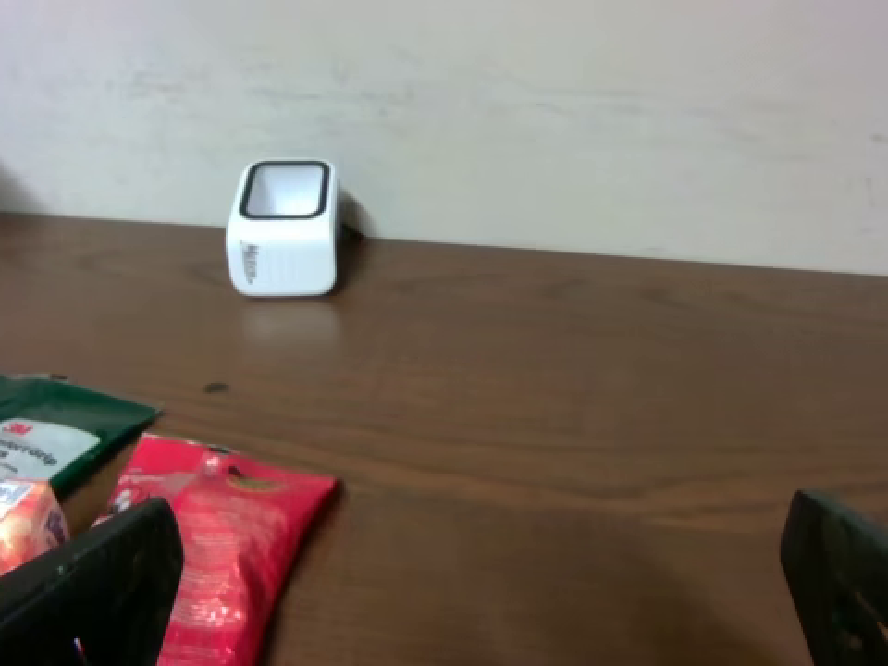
Q: lateral offset of the green package @ 43,428 from the gripper fingers, in m?
A: 0.245 m left, more or less.
Q: What's the remaining forward stroke to the green package @ 43,428, in m?
A: About 0.211 m, forward only.
